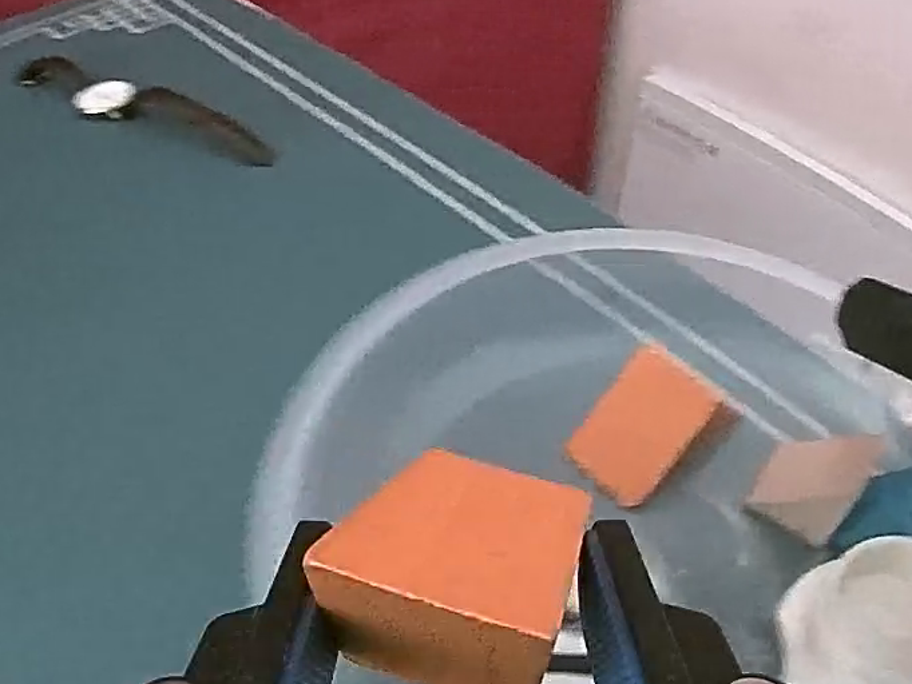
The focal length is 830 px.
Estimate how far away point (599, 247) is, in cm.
26.9
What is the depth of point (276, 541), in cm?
17.9
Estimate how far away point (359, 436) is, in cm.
21.8
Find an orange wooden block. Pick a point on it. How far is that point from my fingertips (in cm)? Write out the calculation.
Where the fingertips would meet: pixel (472, 543), depth: about 13.1 cm
Orange wooden block: pixel (451, 592), depth: about 9.6 cm
Forward = object depth - fingertip depth = 9.6 - 13.1 = -3.5 cm
Right of the fingertips: about -0.2 cm
Down from the fingertips: about -0.3 cm
Total distance = sqrt(forward^2 + right^2 + down^2) = sqrt((-3.5)^2 + (-0.2)^2 + (-0.3)^2) = 3.5 cm
